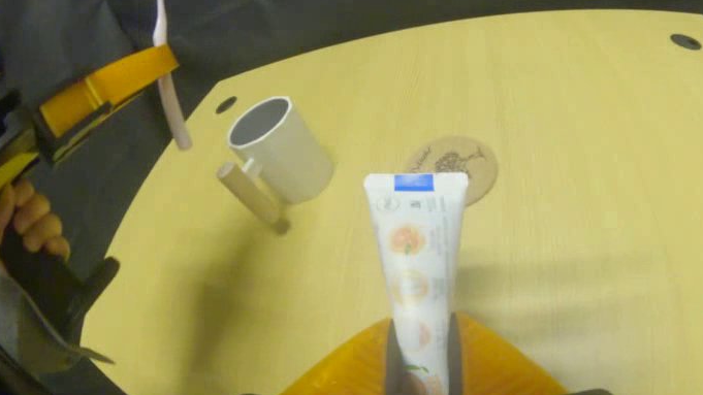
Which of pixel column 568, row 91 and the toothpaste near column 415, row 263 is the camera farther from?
pixel column 568, row 91
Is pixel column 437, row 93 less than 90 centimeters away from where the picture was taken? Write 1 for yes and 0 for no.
1
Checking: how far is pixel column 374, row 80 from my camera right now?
50.4 centimeters
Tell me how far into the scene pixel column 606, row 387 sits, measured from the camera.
14.5 centimeters
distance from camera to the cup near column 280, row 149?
32.7 centimeters
